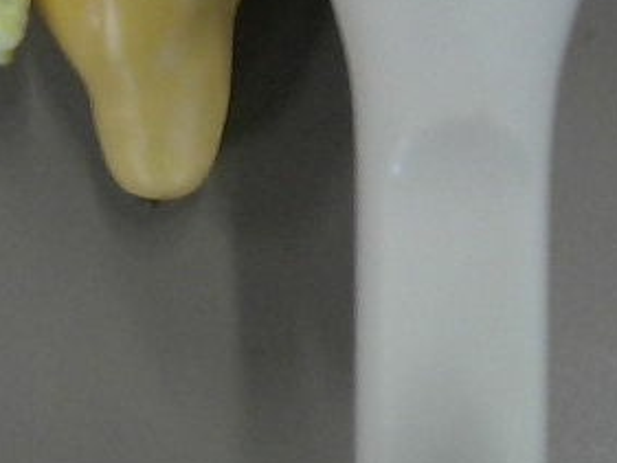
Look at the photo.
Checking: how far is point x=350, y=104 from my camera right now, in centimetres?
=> 18.2 cm
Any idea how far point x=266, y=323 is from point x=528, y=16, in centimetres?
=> 10.2 cm
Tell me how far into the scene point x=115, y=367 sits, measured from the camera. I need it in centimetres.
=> 19.9 cm
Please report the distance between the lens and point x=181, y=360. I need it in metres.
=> 0.198 m
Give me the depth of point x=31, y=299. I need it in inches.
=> 7.7 in
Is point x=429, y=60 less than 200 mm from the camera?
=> yes
